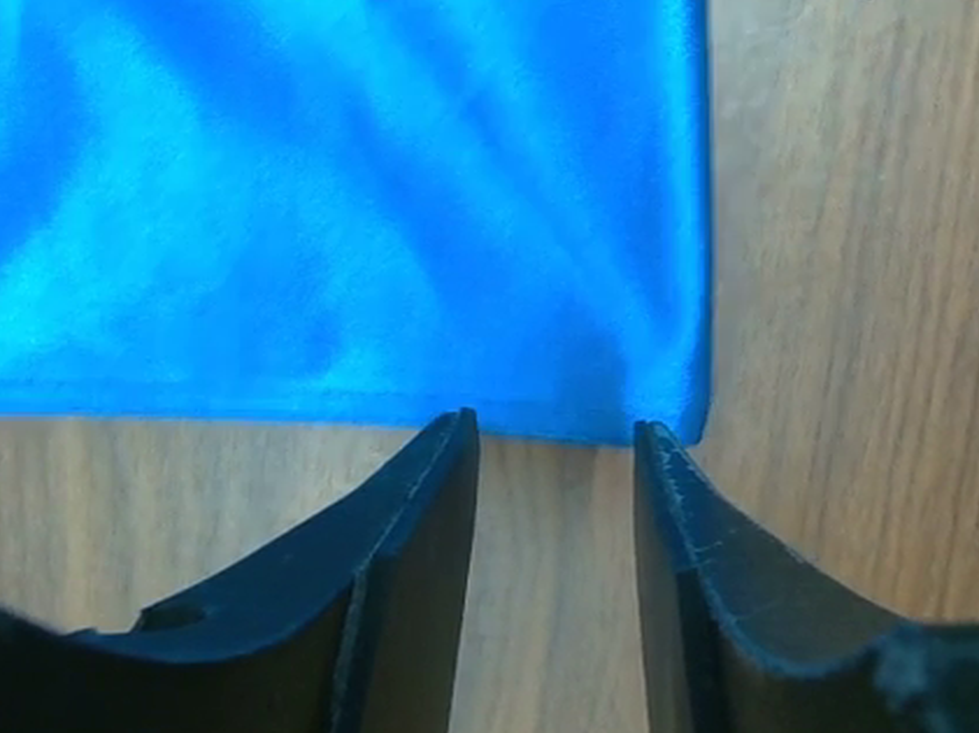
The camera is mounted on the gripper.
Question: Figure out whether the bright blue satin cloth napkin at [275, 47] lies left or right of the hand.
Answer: left

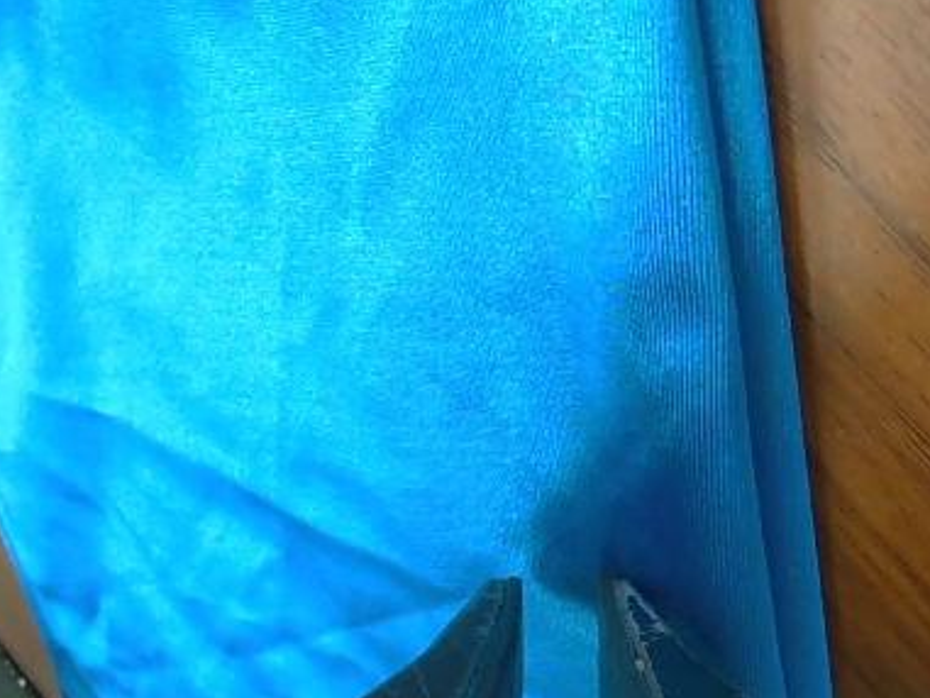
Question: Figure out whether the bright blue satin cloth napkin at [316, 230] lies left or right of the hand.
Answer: left

